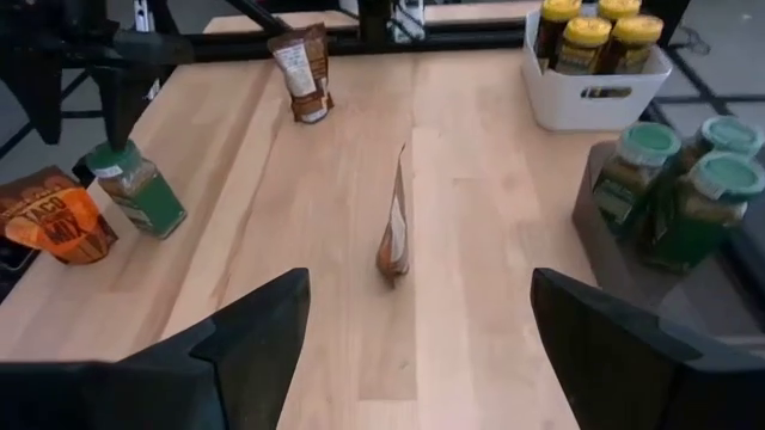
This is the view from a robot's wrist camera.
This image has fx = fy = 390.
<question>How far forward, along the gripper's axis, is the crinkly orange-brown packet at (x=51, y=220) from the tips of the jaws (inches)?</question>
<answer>The crinkly orange-brown packet at (x=51, y=220): 9.7 in.</answer>
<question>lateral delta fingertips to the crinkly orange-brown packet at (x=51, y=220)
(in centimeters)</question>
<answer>Something like 33.0 cm to the left.</answer>
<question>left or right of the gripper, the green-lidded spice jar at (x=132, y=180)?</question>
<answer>Left, judging by the image.</answer>
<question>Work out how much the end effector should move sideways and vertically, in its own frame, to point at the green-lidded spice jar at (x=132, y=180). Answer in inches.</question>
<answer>It's 10.1 in to the left and 1.6 in down.</answer>
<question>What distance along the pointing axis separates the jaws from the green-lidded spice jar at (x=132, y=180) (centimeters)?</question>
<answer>26.4 cm forward.</answer>
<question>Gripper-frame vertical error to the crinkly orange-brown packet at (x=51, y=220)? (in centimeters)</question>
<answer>It's 7.5 cm down.</answer>
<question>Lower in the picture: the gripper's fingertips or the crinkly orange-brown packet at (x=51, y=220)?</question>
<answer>In the picture, the gripper's fingertips appear lower than the crinkly orange-brown packet at (x=51, y=220).</answer>
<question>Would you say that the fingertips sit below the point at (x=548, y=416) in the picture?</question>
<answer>No.</answer>
